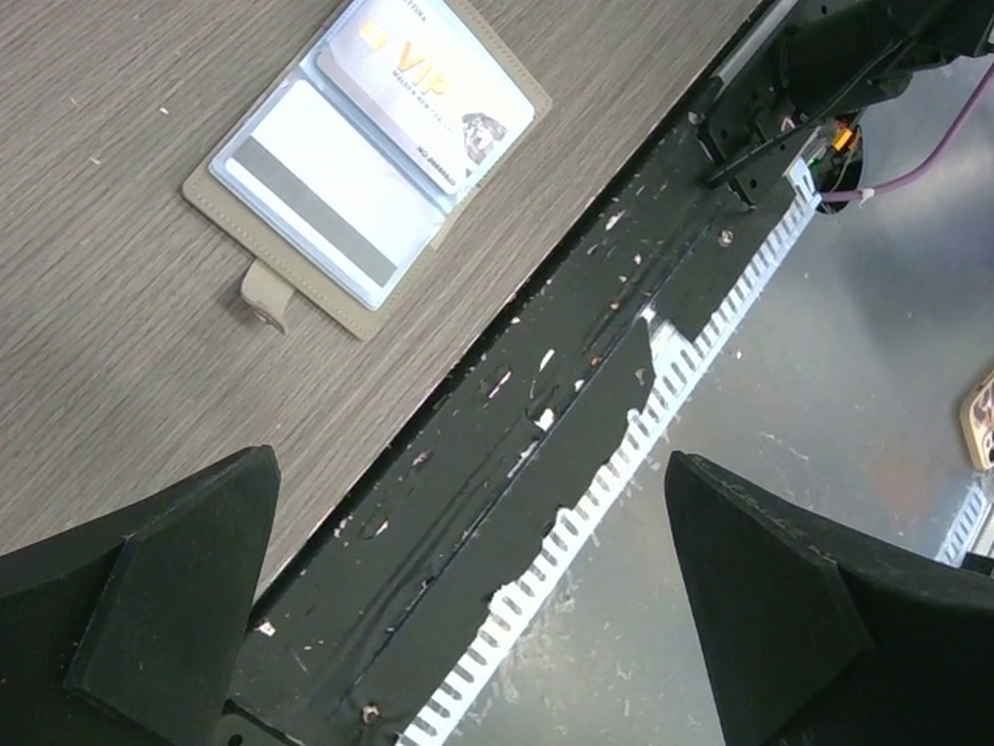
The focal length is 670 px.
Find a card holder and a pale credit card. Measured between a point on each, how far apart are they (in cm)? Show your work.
Card holder: at (314, 185), depth ≈ 29.6 cm
Pale credit card: at (406, 61), depth ≈ 30.4 cm
Gap across the image ≈ 7.1 cm
Depth gap = 30.4 - 29.6 = 0.8 cm
Total distance = √(gap across the image² + depth gap²) = √(7.1² + 0.8²) = 7.1 cm
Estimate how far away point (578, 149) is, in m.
0.38
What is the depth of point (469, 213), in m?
0.35
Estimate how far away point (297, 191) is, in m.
0.29
